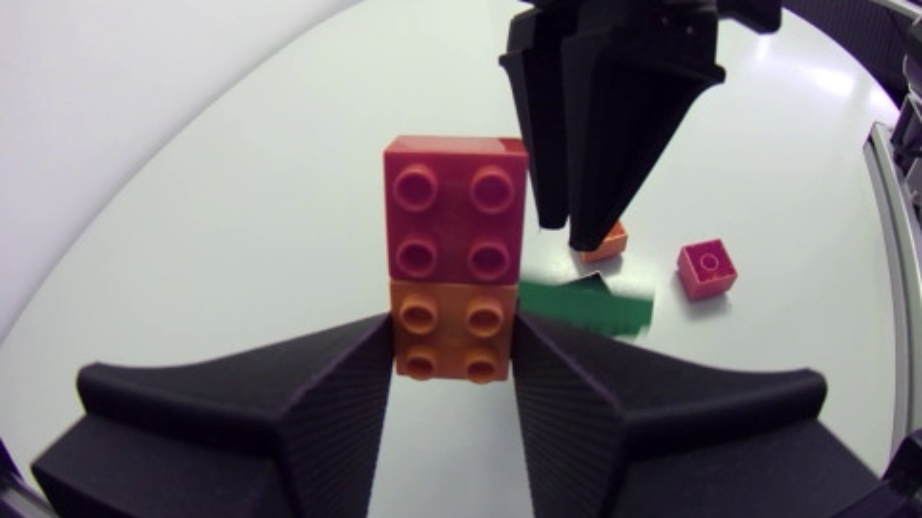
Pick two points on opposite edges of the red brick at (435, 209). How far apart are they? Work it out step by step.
True size ≈ 3.0 cm
Edges: (388, 208), (523, 211)
Apparent size = √((523 − 388)² + (211 − 208)²) = 135 px
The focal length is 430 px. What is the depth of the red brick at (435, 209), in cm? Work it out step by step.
Depth = focal length × true size ÷ apparent size = 430 × 3.0 ÷ 135 = 9.6 cm
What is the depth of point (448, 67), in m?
0.513
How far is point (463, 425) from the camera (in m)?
0.228
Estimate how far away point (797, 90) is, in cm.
37.5
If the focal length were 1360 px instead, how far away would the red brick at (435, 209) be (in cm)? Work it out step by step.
Depth = focal length × true size ÷ apparent size = 1360 × 3.0 ÷ 135 = 30.2 cm
